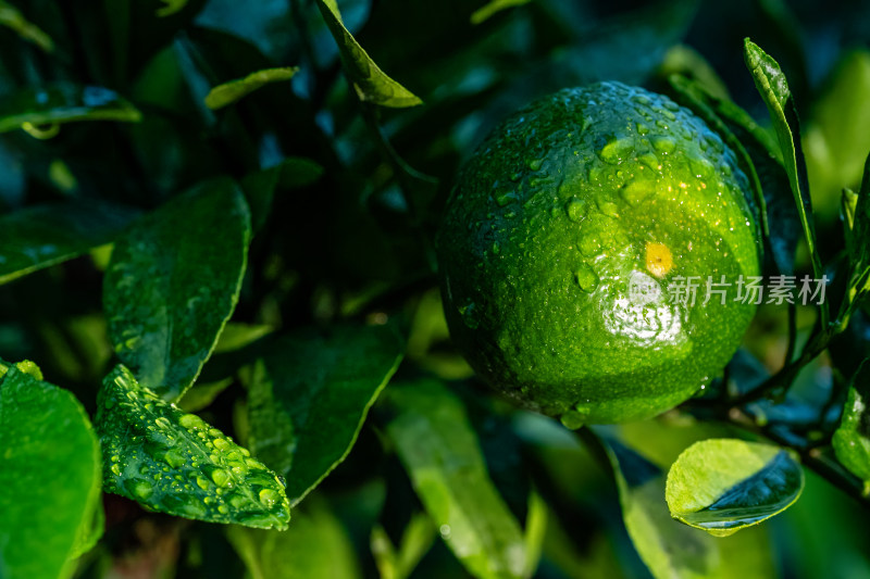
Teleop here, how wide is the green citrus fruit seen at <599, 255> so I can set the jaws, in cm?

Best guess: 6.3 cm.

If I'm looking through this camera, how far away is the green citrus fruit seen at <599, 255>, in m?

0.204 m or so.

